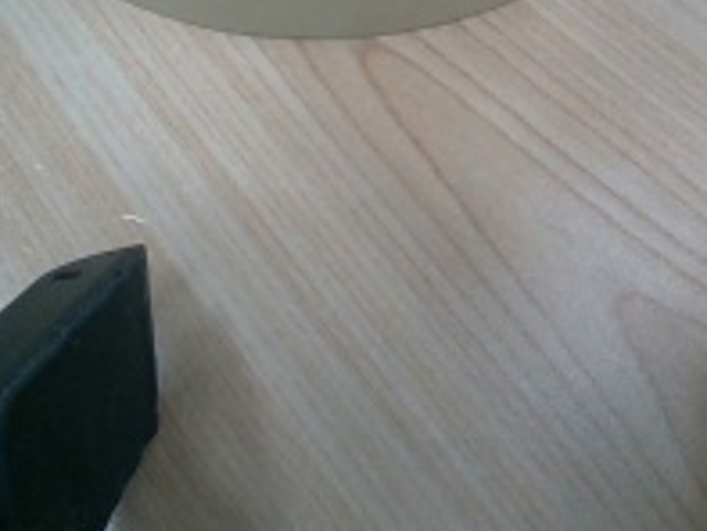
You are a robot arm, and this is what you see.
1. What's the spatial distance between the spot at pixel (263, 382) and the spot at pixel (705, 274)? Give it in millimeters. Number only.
64
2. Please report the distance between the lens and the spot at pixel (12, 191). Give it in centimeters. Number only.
12.0
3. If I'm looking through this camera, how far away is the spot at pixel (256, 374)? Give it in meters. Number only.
0.105
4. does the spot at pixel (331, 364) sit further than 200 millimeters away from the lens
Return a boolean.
False
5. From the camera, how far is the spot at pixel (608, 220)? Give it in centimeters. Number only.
11.4
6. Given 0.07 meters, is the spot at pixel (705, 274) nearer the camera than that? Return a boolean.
False
